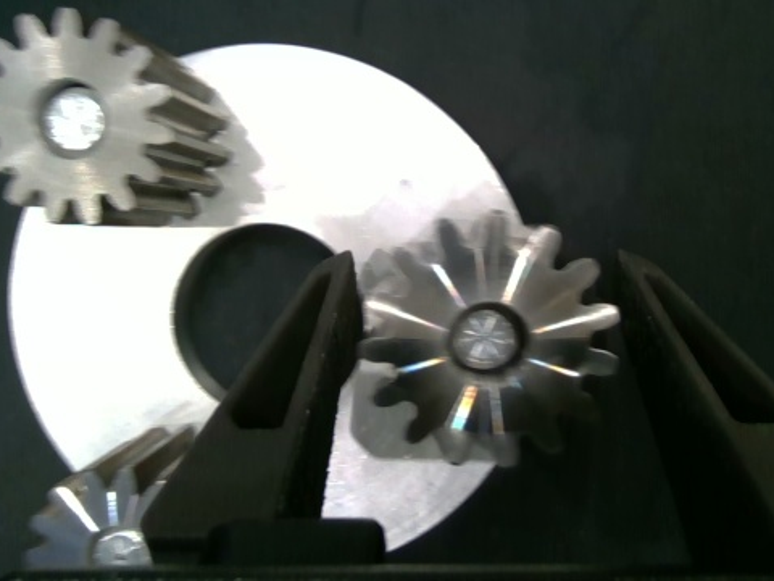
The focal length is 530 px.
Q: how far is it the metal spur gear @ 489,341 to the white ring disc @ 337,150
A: roughly 6.0 centimeters
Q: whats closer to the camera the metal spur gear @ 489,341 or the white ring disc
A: the metal spur gear
